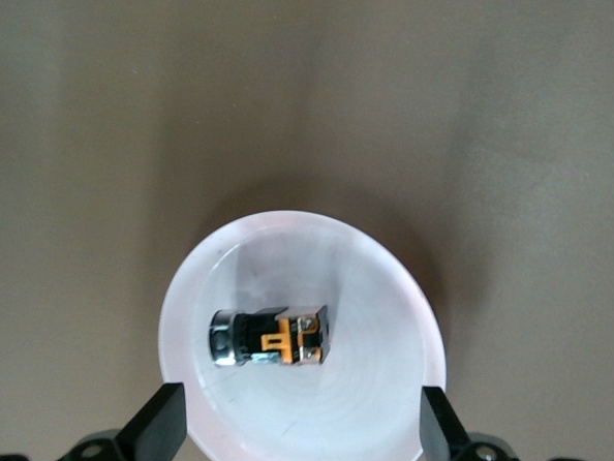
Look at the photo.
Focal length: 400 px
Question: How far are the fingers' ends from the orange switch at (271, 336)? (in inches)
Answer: Approx. 2.5 in.

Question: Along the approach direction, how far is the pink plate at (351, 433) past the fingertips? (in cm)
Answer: Approx. 8.4 cm.

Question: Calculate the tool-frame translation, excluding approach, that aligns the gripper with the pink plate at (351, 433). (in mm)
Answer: 24 mm to the right, then 68 mm down.

